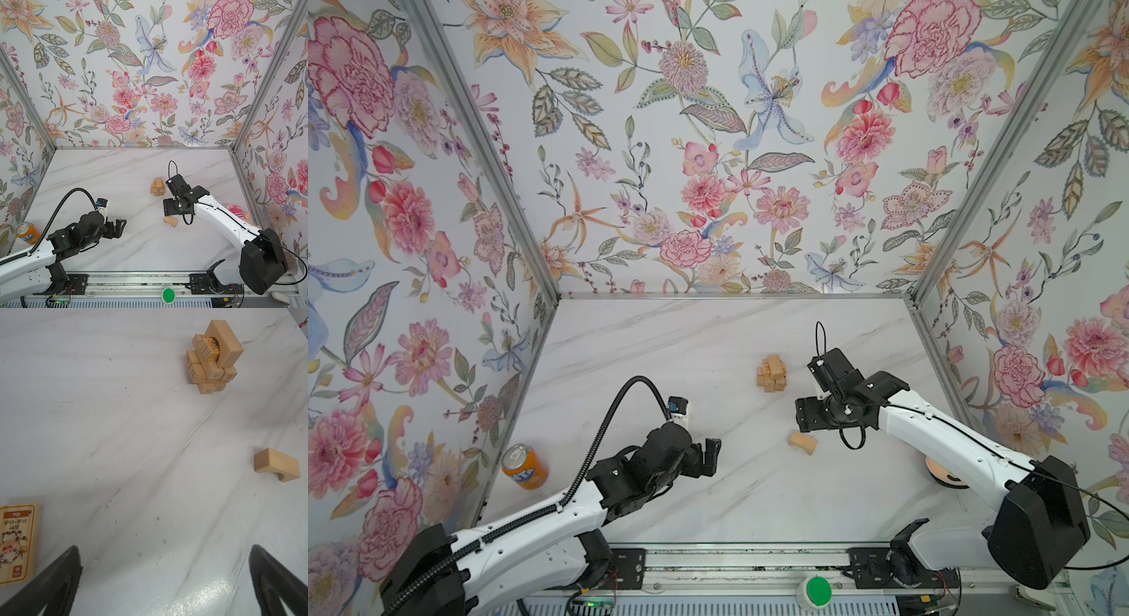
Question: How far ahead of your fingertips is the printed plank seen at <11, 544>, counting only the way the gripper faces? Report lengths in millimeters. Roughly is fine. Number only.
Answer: 39

